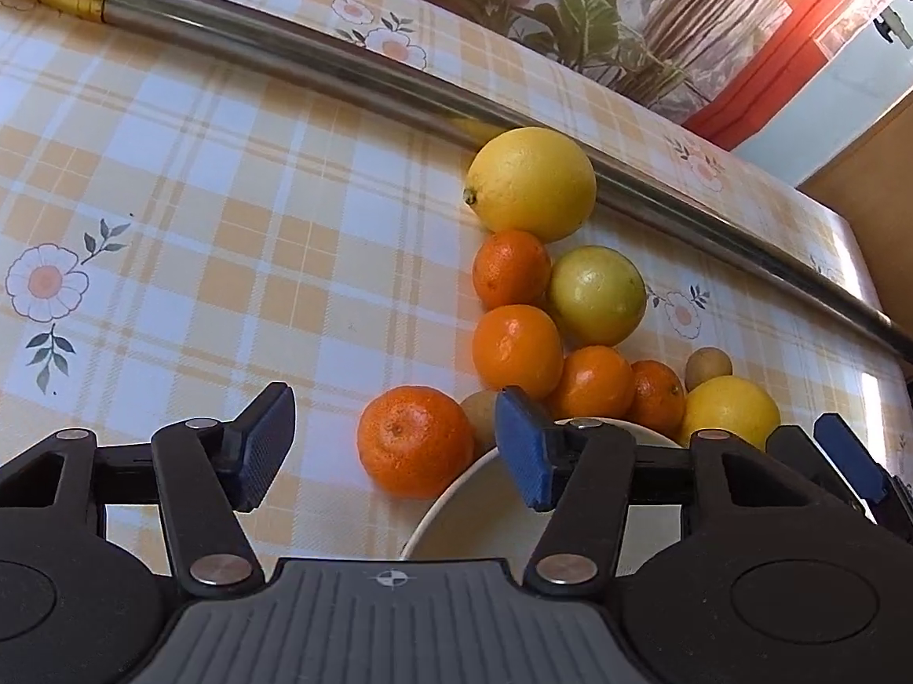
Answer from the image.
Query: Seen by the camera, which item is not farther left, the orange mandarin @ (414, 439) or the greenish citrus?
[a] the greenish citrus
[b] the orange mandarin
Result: [a] the greenish citrus
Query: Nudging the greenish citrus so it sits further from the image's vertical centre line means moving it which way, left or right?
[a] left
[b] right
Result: [b] right
